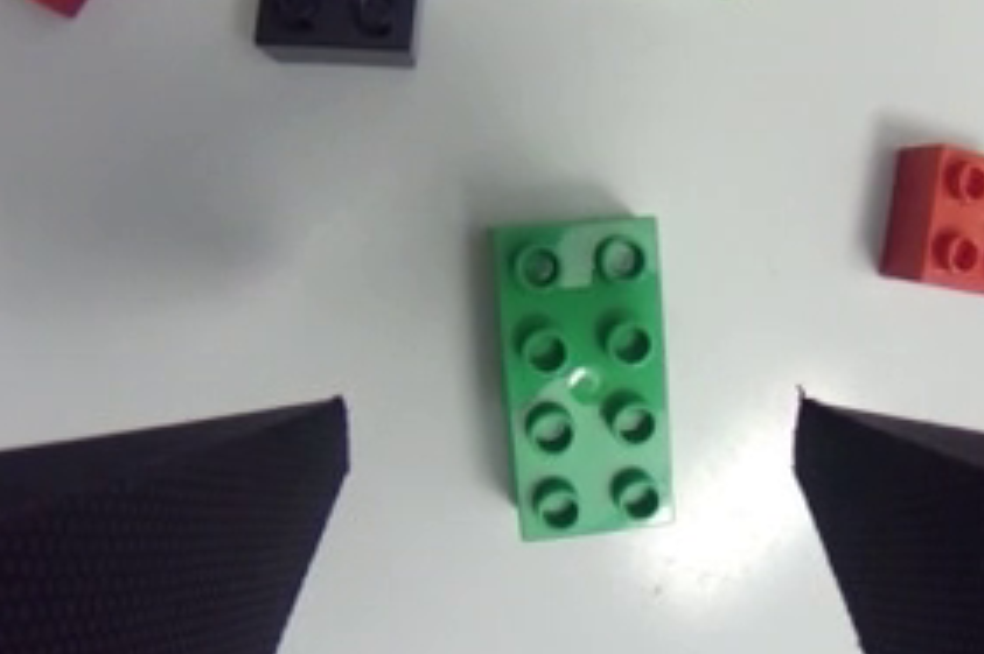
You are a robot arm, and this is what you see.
<question>If a divider is placed between the long green brick near (586, 368) and the small red brick near (964, 218), on which side of it in the image does the long green brick near (586, 368) end up, left or right?</question>
<answer>left</answer>
<question>Is the small red brick near (964, 218)'s pixel column index in the image lower than the long green brick near (586, 368)'s?</question>
<answer>no</answer>
